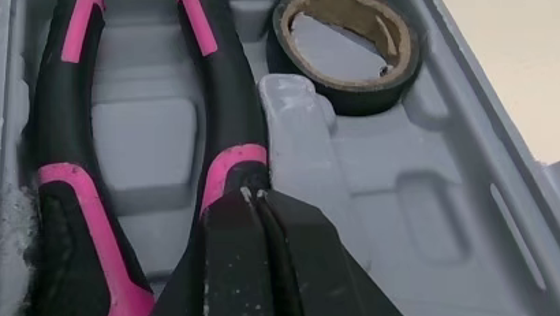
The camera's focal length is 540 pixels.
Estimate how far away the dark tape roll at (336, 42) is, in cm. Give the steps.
Physical size ≈ 4.2 cm
Opposite edges: (277, 5), (407, 87)
Size in the image = √((407 - 277)² + (87 - 5)²) = 154 px
Depth = focal length · physical size / size in the image = 540 · 4.2 / 154 = 14.7 cm
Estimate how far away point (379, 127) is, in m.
0.137
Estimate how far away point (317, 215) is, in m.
0.081
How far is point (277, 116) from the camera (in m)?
0.126
